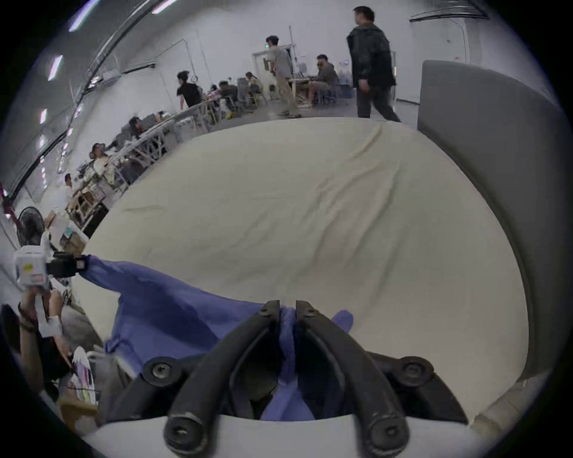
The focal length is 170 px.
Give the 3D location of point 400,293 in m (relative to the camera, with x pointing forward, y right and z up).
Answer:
(0.249, 0.208, -0.117)

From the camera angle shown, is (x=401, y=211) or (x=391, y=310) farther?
(x=401, y=211)

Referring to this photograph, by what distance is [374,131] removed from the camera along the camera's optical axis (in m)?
0.74

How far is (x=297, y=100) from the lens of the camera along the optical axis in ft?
11.36

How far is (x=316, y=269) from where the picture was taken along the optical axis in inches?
12.32

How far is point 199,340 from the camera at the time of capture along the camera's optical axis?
0.17 meters

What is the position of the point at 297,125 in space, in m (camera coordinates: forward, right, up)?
(0.911, 0.069, 0.631)

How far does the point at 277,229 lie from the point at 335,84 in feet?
13.77

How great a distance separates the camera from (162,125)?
1.00 m

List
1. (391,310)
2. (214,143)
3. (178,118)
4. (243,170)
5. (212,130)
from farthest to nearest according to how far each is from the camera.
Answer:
(212,130), (178,118), (214,143), (243,170), (391,310)

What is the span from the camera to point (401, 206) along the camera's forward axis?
37.8 centimetres

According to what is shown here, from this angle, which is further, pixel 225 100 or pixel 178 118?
pixel 225 100

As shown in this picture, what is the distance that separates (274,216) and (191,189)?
1.330 feet

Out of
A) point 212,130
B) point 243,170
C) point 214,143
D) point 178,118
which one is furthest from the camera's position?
point 212,130

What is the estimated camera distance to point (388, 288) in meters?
0.26

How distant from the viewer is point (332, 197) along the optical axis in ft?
1.43

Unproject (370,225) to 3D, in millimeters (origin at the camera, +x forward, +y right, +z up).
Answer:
(356, 192, 7)

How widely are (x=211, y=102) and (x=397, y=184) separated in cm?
531.8

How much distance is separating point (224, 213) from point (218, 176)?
0.790ft

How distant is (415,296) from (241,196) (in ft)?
1.67

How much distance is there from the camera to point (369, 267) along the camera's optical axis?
0.30 meters

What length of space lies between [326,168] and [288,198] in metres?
0.19

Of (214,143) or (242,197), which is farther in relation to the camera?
(214,143)
